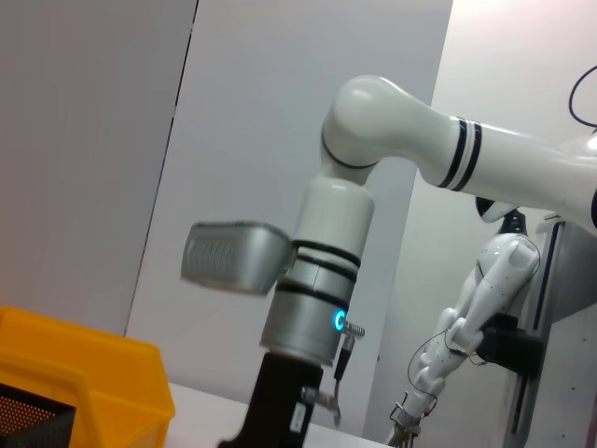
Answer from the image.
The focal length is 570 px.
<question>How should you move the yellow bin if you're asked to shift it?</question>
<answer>Grip it firmly by the rim and keep it level so that nothing inside spills out.</answer>
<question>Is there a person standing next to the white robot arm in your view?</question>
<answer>No, nobody is in view.</answer>
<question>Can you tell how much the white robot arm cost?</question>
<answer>No, I can't tell its price from the photo.</answer>
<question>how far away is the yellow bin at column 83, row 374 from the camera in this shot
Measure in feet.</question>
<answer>~1.5 feet</answer>
